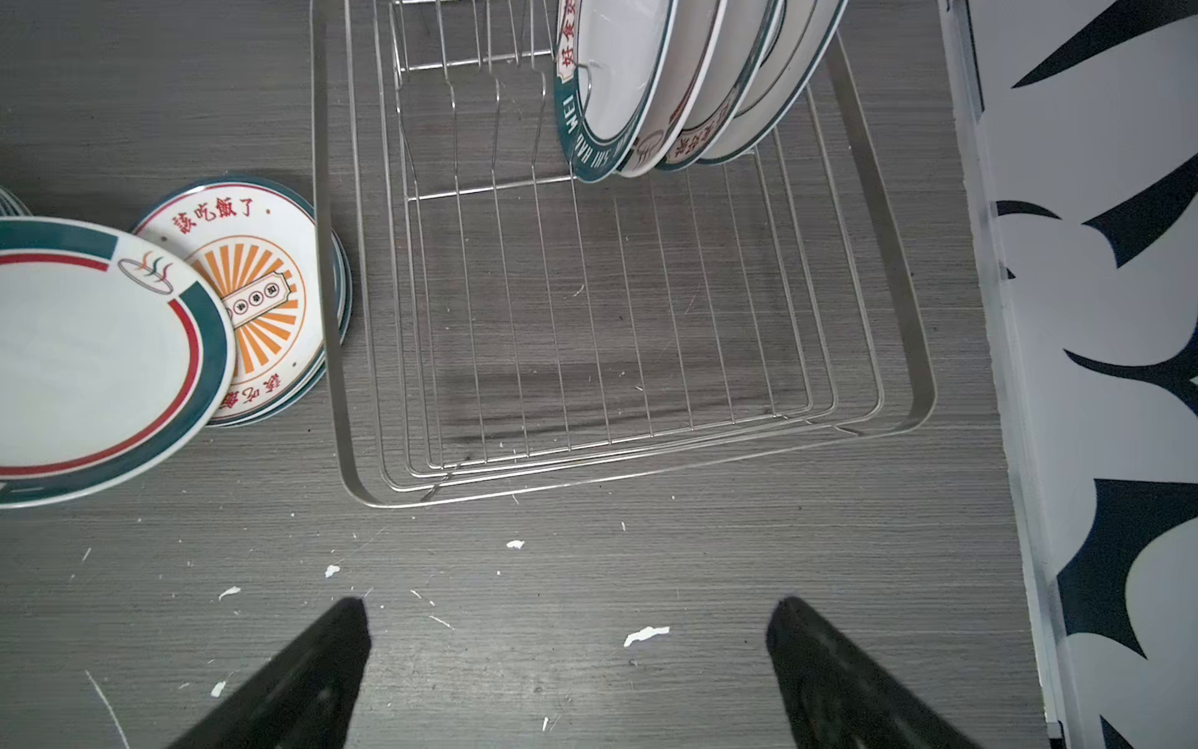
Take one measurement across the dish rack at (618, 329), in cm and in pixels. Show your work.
Real size ≈ 46.4 cm
Opposite edges: (323, 258), (886, 194)
Size in the image = sqrt((886 - 323)^2 + (258 - 194)^2) = 567 px
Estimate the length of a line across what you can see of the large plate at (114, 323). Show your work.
Real size ≈ 17.1 cm
Opposite edges: (117, 231), (117, 482)
Size in the image = 482 - 231 = 251 px
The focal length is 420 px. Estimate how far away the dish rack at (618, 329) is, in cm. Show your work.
Distance from the camera = focal length * real size / size in the image = 420 * 46.4 / 567 = 34.4 cm
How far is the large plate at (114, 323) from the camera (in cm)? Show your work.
Distance from the camera = focal length * real size / size in the image = 420 * 17.1 / 251 = 28.6 cm
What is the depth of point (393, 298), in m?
0.34
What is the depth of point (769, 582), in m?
0.31
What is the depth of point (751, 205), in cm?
35.2
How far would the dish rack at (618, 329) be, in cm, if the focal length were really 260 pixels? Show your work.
Distance from the camera = focal length * real size / size in the image = 260 * 46.4 / 567 = 21.3 cm
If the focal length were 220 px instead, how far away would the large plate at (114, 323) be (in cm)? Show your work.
Distance from the camera = focal length * real size / size in the image = 220 * 17.1 / 251 = 15.0 cm
